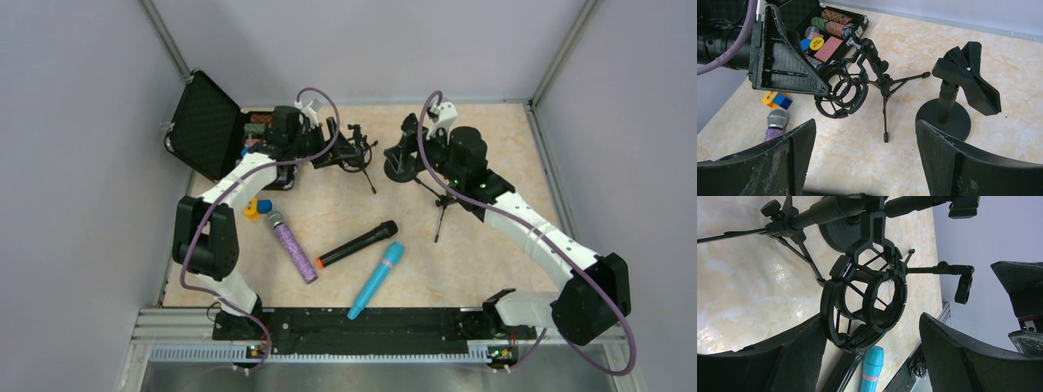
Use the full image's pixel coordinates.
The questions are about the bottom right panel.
Q1. How far ahead of the fingertips is the blue microphone located at (872,369), measured along the gripper's pointing direction, in millimetres?
A1. 40

